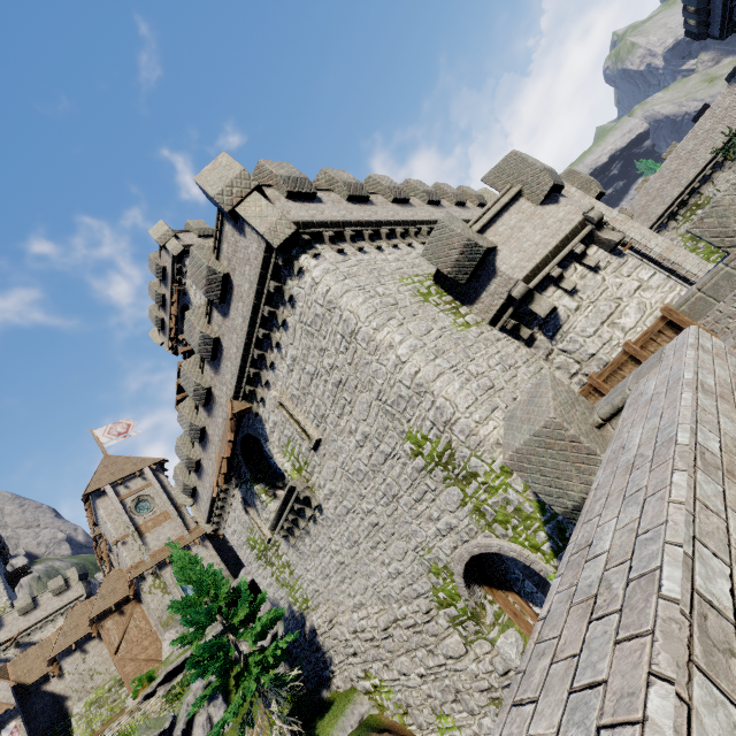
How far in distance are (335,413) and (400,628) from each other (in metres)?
7.97

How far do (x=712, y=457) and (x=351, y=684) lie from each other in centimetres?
1847

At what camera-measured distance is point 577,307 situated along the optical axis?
11227 mm

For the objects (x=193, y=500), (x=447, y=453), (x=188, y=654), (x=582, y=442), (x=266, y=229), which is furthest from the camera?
(x=188, y=654)

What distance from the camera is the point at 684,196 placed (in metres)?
30.3

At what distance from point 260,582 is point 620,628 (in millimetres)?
23717

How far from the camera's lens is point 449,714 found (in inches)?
463

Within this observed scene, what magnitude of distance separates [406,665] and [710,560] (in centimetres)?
1449

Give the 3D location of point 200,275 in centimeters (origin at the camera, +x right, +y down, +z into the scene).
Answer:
(-608, -336, 1337)

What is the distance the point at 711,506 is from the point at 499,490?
23.5ft

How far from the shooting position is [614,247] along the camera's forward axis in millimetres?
11367

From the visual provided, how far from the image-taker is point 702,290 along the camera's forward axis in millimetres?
7902

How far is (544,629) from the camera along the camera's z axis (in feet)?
6.96

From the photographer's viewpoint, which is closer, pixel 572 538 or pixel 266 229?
pixel 572 538

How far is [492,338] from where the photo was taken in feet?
38.2

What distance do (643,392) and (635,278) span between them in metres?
8.57

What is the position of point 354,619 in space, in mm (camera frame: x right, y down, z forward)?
(-527, 10007, 14656)

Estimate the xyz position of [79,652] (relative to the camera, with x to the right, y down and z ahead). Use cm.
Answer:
(-2384, 2355, 3045)

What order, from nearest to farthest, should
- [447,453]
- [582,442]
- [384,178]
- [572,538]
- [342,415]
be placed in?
[572,538], [582,442], [447,453], [342,415], [384,178]

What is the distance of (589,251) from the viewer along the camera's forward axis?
11672mm

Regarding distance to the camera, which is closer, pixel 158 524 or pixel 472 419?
pixel 472 419

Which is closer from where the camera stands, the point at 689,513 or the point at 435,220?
the point at 689,513

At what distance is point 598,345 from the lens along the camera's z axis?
10.9 meters
